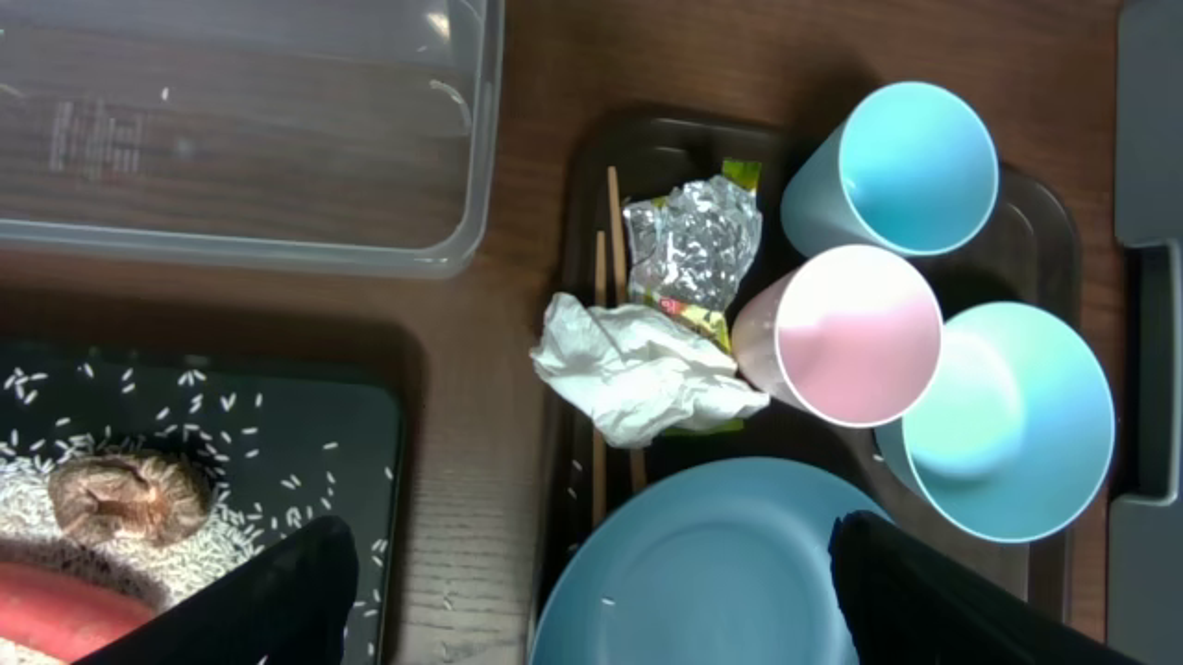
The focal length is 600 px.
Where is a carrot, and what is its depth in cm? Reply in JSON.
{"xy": [54, 610], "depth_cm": 25.5}
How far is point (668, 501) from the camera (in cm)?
28.5
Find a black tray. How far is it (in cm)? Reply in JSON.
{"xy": [361, 425], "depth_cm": 30.3}
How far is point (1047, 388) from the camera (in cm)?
33.2
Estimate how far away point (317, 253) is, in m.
0.30
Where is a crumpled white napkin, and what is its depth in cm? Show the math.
Pixel: (636, 370)
Edge pixels: (557, 294), (701, 430)
Apparent size = √((701 − 557)² + (430 − 294)²) = 198 px
Physical size ≈ 10.0 cm
Distance = focal length × physical size / apparent size = 600 × 10.0 / 198 = 30.3 cm
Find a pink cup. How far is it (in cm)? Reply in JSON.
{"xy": [851, 337], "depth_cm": 29.5}
